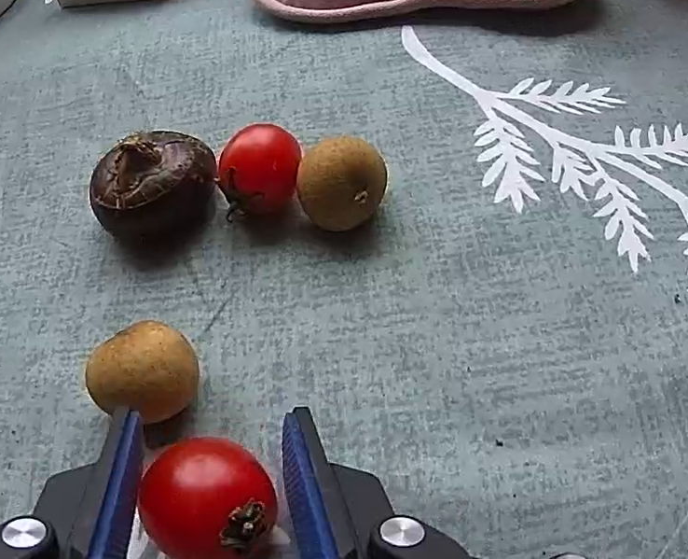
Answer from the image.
the spot at pixel x=136, y=166 camera depth: 16.6 cm
line length the spot at pixel x=187, y=310 to the spot at pixel x=559, y=461: 10.9 cm
the spot at pixel x=187, y=310 depth estimate: 16.1 cm
nearer the camera, the spot at pixel x=280, y=304 or the spot at pixel x=596, y=142: the spot at pixel x=280, y=304
the spot at pixel x=596, y=142 / the spot at pixel x=125, y=424 distance: 17.4 cm
distance from the spot at pixel x=280, y=304 to the spot at pixel x=136, y=166: 6.2 cm
